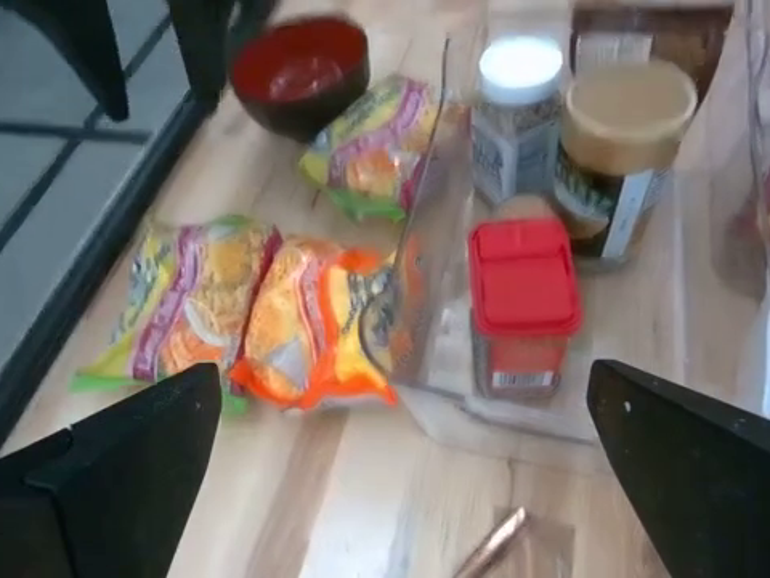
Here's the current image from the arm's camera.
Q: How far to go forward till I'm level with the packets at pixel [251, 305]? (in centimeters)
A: Approximately 21.4 cm.
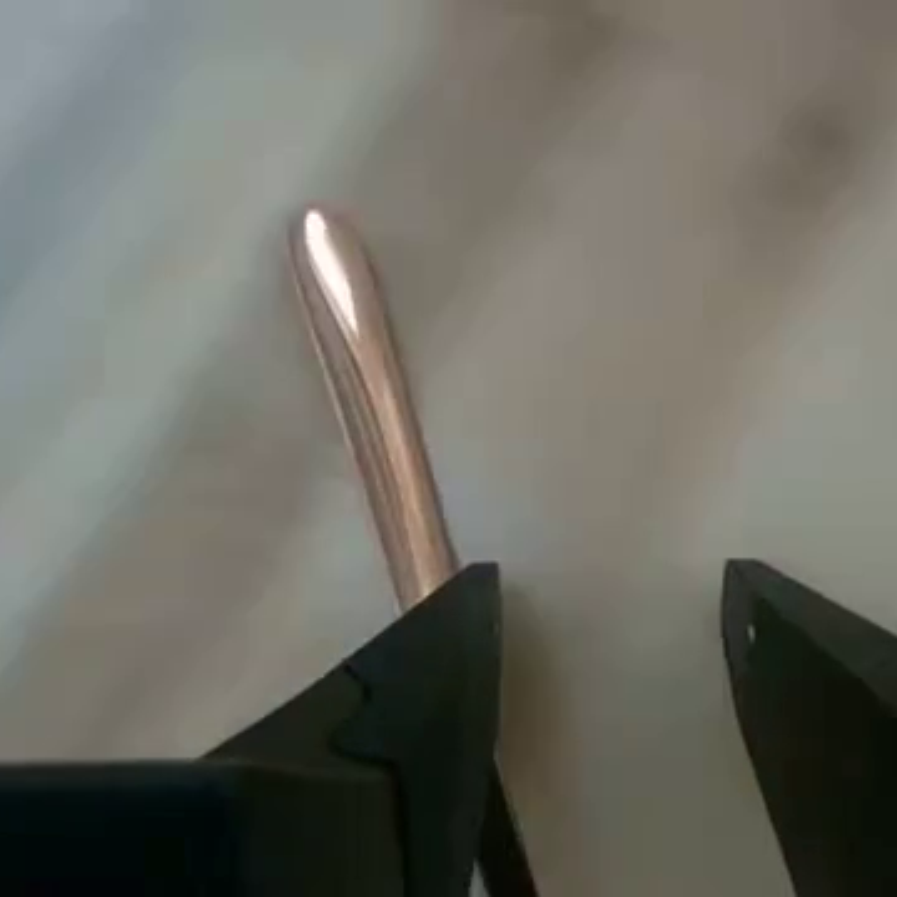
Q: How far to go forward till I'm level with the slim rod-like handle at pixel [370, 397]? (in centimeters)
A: Approximately 2.4 cm.
